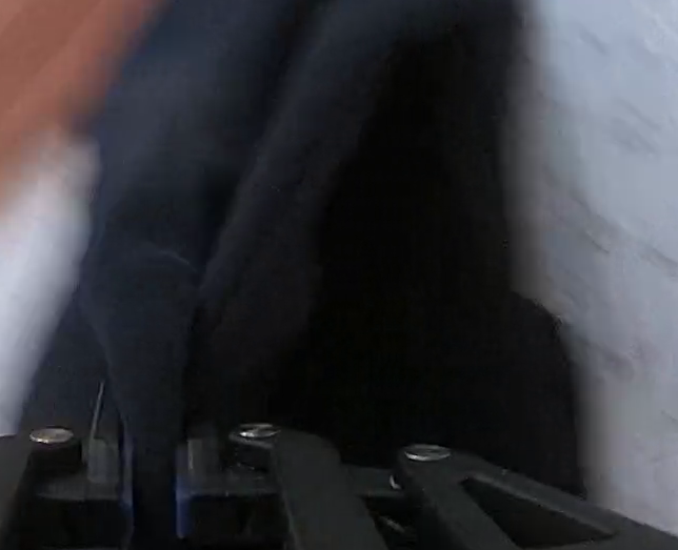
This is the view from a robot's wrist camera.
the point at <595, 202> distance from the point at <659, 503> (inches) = 4.0
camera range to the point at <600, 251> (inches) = 9.5
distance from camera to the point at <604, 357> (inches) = 8.8
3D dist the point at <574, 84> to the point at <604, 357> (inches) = 4.2
